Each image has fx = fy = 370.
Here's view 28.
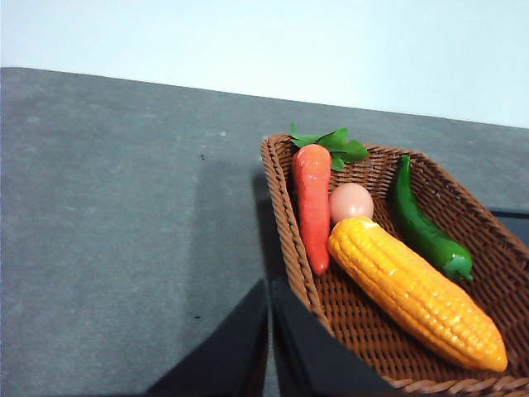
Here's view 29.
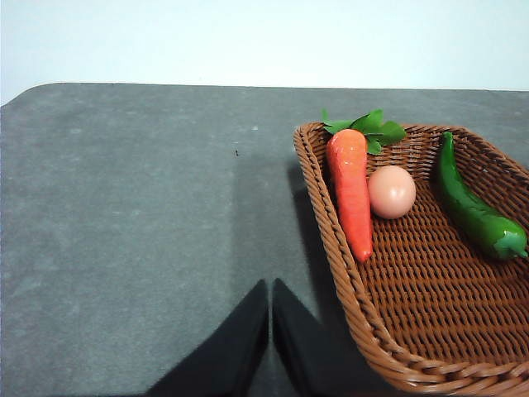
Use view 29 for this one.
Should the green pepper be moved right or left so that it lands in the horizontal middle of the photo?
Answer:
left
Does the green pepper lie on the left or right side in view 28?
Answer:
right
